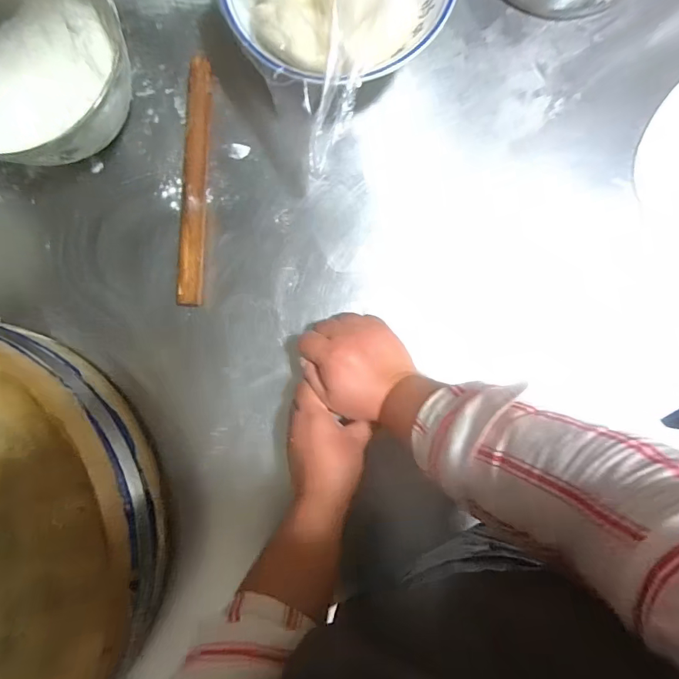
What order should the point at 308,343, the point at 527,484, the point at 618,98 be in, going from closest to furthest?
the point at 527,484
the point at 308,343
the point at 618,98

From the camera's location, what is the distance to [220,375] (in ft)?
1.462

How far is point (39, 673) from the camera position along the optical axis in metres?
0.333

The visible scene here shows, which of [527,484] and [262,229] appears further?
[262,229]

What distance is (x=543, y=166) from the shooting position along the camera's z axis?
0.471 metres

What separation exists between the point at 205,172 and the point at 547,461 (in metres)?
0.427

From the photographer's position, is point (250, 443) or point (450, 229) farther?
point (450, 229)

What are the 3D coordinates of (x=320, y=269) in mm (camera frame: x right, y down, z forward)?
(-20, -77, 453)

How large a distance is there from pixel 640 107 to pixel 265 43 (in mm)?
394

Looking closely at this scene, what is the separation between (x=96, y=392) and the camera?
0.410m

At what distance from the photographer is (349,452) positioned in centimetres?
37.3

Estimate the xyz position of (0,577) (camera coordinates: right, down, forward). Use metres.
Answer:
(-0.287, 0.201, 0.346)

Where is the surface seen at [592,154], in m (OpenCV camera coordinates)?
(0.281, -0.205, 0.453)

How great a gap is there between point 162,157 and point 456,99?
0.342 m

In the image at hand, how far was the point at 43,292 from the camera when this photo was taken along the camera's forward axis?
473 millimetres

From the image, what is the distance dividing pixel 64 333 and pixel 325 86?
1.255 feet

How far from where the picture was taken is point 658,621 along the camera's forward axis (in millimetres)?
152

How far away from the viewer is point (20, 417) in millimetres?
342

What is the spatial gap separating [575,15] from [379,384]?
463mm

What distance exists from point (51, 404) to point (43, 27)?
0.391 m

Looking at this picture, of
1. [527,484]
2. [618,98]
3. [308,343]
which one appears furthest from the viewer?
[618,98]

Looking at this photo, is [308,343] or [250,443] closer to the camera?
[308,343]

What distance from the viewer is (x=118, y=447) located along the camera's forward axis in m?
0.391
